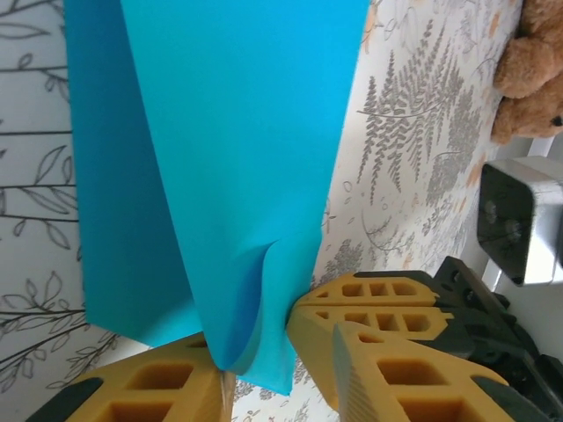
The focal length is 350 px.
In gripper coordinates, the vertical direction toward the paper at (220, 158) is up.
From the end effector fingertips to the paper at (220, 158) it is 0.052m.
